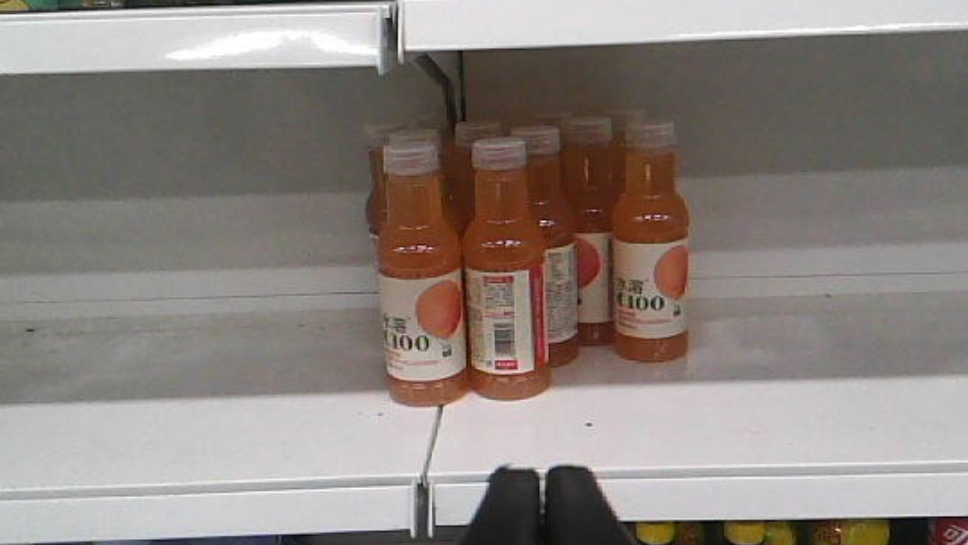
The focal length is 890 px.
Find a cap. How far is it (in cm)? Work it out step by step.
Pixel: (493, 155)
Edge pixels: (474, 153), (526, 153)
Span in pixels = 526 - 474 = 52 px
Actual span ~ 3.8 cm
Depth = focal length * actual span / span in pixels = 890 * 3.8 / 52 = 65.0 cm
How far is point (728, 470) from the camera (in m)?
0.580
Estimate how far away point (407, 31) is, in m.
0.474
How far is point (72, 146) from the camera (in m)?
0.851
